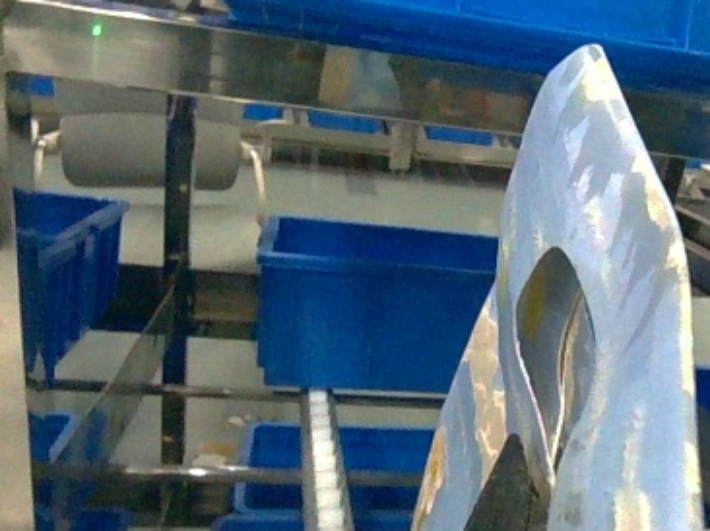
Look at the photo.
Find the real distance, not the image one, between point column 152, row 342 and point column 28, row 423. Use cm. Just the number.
53.3
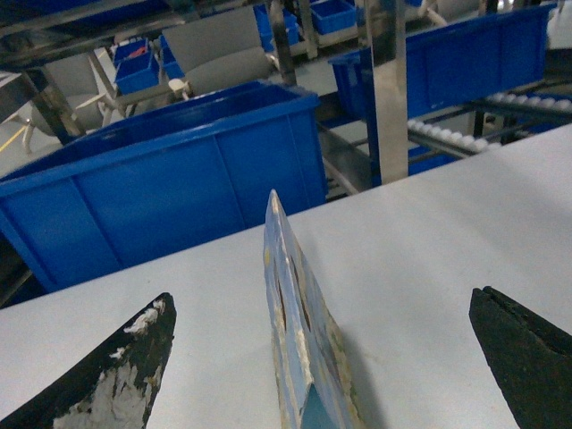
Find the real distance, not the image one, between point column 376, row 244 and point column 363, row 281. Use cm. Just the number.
5.5
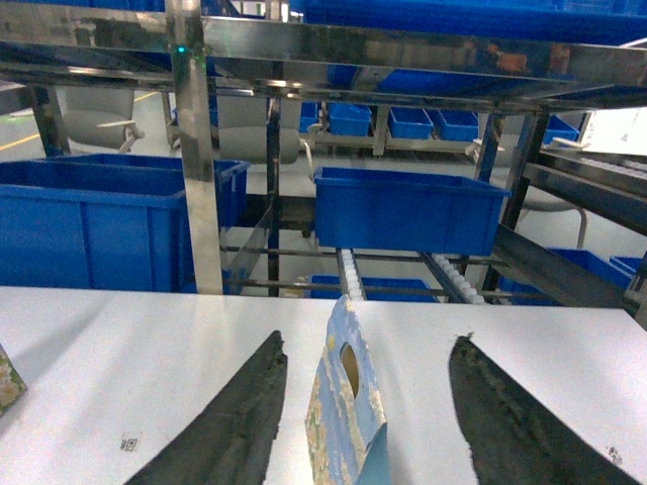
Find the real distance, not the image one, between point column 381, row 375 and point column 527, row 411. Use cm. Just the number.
40.8
